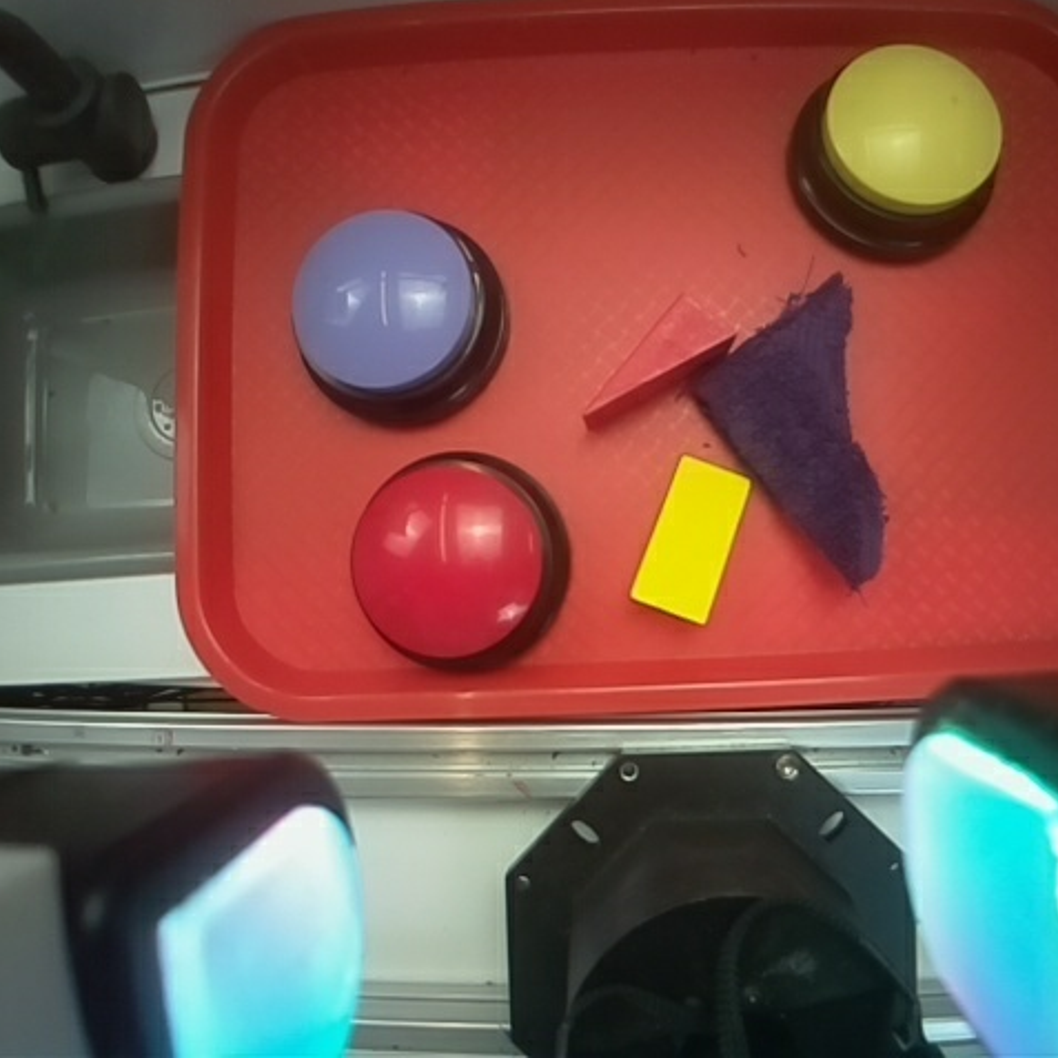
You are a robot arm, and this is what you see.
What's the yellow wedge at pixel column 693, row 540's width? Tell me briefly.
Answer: roughly 3.1 cm
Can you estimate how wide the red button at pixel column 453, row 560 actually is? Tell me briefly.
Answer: Close to 7.4 cm.
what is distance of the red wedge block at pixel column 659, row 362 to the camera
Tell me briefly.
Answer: Estimated at 27.6 cm.
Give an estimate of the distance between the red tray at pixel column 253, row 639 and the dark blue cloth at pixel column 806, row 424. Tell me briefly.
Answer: 23.6 cm
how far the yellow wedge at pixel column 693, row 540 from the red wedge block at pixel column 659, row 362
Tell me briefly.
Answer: About 6.9 cm.
